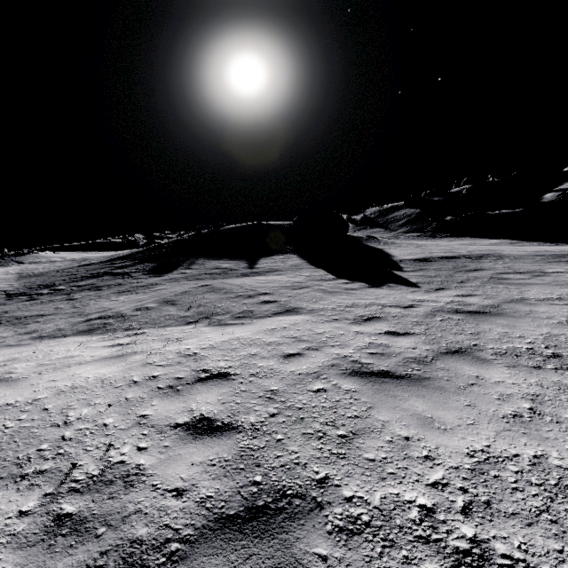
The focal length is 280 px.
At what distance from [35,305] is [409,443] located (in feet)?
55.6

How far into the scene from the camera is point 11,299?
1566cm

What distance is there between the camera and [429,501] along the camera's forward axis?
7.07ft

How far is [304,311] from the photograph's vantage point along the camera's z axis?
24.9 feet

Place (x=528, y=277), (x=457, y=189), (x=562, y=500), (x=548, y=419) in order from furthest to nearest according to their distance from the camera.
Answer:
(x=457, y=189) → (x=528, y=277) → (x=548, y=419) → (x=562, y=500)

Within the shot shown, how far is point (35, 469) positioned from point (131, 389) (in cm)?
129

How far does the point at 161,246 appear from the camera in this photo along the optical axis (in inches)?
1099

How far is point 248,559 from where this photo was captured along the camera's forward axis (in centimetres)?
180

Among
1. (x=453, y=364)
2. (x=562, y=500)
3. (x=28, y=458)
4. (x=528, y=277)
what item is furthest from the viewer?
(x=528, y=277)

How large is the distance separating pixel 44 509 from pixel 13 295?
20.2 m

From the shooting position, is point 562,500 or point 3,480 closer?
point 562,500

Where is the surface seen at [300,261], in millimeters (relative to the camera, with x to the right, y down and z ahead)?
(1018, -1403, 17609)

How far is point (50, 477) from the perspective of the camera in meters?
2.41

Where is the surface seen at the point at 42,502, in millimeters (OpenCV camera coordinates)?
(-1861, 1684, 2186)

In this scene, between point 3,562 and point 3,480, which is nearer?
point 3,562

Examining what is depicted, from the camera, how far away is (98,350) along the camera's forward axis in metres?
5.80

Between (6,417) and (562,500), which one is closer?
(562,500)

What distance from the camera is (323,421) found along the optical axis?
3090 mm

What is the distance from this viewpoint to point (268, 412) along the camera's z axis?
3.25 metres

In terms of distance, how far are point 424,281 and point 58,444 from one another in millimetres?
11059

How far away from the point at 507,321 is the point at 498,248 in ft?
60.7

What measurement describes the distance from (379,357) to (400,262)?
1193 centimetres

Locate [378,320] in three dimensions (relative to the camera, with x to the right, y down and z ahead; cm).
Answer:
(218, 85, 655)
